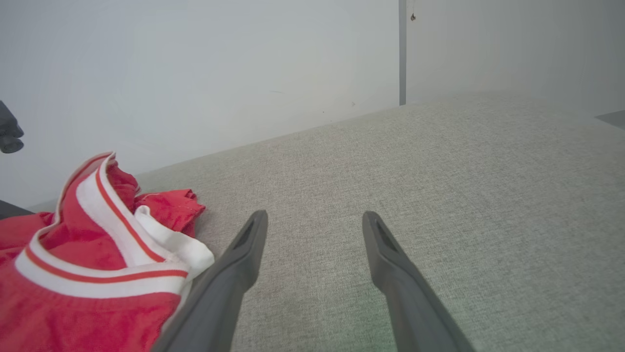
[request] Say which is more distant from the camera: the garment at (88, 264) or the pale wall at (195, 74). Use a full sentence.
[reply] Between the garment at (88, 264) and the pale wall at (195, 74), the more distant from the lens is the pale wall.
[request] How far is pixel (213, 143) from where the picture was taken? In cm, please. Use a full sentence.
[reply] The camera sees pixel (213, 143) at a depth of 52.6 centimeters.
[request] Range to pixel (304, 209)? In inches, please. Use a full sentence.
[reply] Measured from the camera, pixel (304, 209) is 7.7 inches away.
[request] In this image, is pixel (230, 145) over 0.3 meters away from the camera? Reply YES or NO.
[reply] YES
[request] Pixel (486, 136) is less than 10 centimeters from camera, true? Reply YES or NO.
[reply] NO
